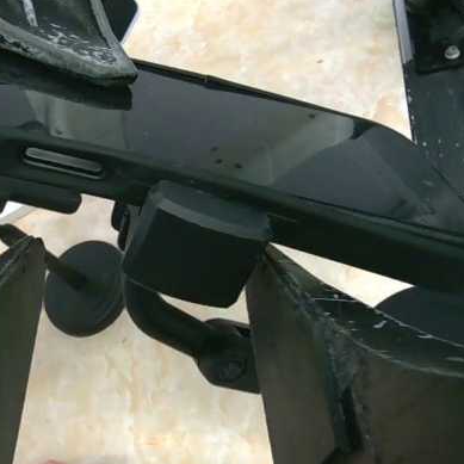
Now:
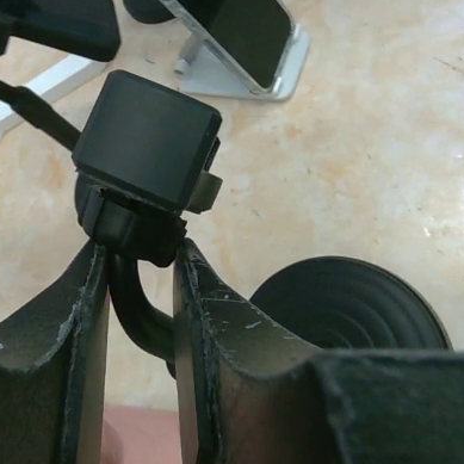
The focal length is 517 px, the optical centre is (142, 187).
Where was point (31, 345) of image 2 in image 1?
on the gripper
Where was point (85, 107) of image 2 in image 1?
[50, 221]
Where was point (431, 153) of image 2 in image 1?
hidden
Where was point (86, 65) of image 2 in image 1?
hidden
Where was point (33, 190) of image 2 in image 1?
hidden
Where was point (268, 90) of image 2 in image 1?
hidden
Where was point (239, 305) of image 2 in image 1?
on the gripper
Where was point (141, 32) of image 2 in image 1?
hidden
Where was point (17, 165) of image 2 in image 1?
out of view
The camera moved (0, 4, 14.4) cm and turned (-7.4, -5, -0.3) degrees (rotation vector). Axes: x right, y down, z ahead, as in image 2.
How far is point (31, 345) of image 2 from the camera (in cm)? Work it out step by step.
In image 1: it moves with the camera, so can't triangulate
Depth ~ 7.5 cm
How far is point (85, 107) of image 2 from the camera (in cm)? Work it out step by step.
In image 1: (50, 221)
Lens distortion: small
Corrected for the turn = (50, 221) rotated by (7.4, 5, 0.3) degrees = (96, 154)
Shift in y = 154 - 107 = 47 px
Pixels from centre = 154 - 187 = -33 px
Depth = (focal length * move down - pixels from centre * move ahead) / shift = (517 * 4 - (-33) * 14.4) / 47 = (2068 - (-475.2)) / 47 = 2543.2 / 47 = 54.1 cm
